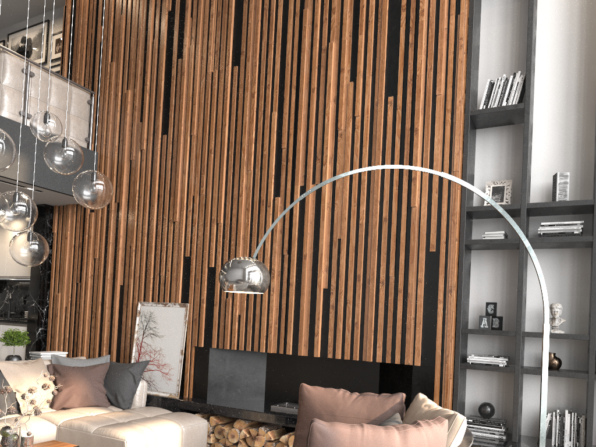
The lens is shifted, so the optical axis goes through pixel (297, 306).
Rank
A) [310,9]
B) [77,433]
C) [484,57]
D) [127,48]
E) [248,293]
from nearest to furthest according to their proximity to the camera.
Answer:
[248,293]
[77,433]
[484,57]
[310,9]
[127,48]

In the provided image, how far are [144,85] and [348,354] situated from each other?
398 centimetres

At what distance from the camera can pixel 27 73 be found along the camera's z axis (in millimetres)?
5449

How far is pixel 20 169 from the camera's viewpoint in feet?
17.5

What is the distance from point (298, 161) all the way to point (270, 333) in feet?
5.48

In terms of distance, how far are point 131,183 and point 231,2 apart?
2223mm

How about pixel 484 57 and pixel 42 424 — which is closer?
pixel 42 424

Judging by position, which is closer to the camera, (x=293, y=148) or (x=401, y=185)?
(x=401, y=185)

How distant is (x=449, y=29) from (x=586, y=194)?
5.84ft

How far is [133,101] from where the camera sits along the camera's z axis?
5985mm

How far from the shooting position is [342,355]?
4586 mm

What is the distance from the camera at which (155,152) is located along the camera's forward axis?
574cm

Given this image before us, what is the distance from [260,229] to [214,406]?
5.91 feet

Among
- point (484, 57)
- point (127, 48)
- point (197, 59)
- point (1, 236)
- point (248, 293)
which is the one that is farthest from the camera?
point (1, 236)

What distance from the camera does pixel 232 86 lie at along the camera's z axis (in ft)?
17.4

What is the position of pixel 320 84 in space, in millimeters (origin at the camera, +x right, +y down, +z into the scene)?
(211, -2090, 4802)

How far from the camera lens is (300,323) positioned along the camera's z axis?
4767 mm

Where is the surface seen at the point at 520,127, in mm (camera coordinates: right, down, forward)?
(1926, -1555, 4420)

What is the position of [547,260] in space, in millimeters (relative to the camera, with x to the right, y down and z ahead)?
(2092, -386, 4273)

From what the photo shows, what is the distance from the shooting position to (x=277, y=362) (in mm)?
5416

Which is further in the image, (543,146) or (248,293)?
(543,146)

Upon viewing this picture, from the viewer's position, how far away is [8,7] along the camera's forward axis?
7.55m

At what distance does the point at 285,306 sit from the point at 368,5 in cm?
285
